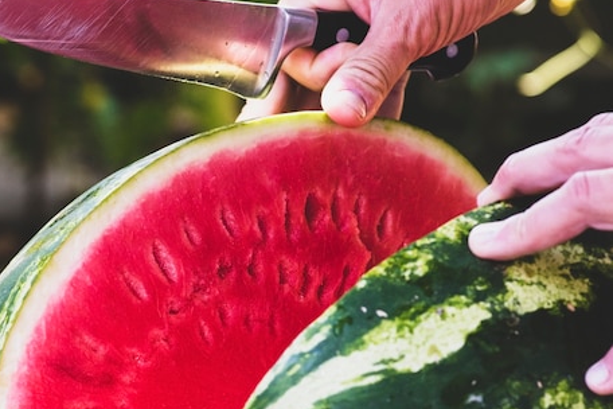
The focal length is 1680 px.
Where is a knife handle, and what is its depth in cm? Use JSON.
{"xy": [359, 30], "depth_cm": 93.5}
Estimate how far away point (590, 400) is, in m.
0.700
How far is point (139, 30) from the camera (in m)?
0.887
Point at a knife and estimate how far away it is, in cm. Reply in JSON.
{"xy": [166, 30], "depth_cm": 88.4}
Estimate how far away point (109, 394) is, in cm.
77.9
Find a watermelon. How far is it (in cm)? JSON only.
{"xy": [148, 389], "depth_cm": 78.2}
